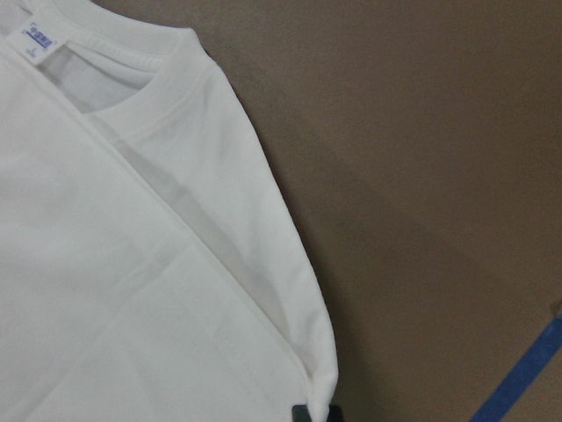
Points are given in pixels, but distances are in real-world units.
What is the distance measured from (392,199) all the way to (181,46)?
0.145 metres

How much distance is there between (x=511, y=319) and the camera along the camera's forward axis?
0.620 feet

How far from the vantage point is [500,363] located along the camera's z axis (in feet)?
0.616

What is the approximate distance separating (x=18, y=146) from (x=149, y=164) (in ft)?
0.275

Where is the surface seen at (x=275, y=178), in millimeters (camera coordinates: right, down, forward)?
(-4, -17, 214)

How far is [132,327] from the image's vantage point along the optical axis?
216 millimetres

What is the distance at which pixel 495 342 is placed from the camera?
189 mm

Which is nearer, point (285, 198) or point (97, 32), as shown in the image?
point (285, 198)

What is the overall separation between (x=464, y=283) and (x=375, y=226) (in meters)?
0.050

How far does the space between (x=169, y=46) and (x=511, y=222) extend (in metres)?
0.202

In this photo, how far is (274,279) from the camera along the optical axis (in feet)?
0.636

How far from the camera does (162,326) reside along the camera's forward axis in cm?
21.2

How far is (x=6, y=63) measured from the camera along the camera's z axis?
0.796ft

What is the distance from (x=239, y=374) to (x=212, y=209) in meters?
0.084

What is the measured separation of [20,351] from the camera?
0.748 feet

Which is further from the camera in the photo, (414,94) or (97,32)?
(97,32)

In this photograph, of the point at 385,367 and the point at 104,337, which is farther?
the point at 104,337

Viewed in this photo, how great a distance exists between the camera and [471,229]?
0.644 ft

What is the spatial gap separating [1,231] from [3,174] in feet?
0.111

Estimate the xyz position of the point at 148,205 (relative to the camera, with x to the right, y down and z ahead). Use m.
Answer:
(-0.073, -0.002, 0.223)

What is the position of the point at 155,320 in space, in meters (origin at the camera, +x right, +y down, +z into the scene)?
(-0.066, 0.058, 0.213)
